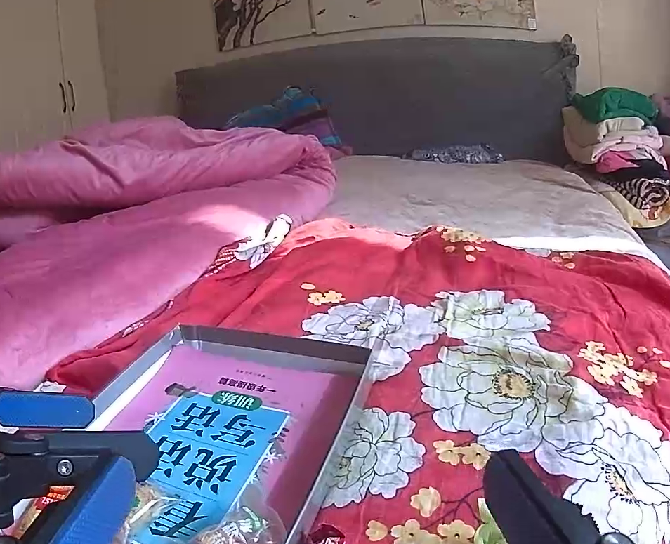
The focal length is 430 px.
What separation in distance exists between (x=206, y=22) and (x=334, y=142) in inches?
47.03

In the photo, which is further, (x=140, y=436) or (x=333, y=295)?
(x=333, y=295)

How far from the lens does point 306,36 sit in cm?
217.2

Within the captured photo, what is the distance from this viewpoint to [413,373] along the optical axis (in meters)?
0.40

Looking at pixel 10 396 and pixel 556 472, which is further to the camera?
pixel 556 472

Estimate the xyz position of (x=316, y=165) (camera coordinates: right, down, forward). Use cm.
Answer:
(-4.6, -27.8, 109.7)

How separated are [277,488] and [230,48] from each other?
2.59 meters

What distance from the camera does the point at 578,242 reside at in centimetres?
76.3

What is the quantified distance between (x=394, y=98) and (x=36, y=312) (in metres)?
1.93

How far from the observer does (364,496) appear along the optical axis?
27.1 cm

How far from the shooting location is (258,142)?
999 mm

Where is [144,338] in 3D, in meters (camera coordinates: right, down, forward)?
(-0.227, 0.075, 0.475)

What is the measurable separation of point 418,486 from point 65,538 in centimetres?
25.7

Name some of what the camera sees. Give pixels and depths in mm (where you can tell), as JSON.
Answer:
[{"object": "pink quilt", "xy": [120, 231], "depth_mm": 671}, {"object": "clear-wrapped pastry", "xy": [232, 537]}, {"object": "grey shallow box", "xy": [352, 394]}]

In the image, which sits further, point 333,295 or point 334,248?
point 334,248

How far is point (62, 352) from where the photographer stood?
435 mm

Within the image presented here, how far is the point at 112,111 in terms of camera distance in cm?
263.1

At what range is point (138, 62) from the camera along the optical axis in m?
2.46
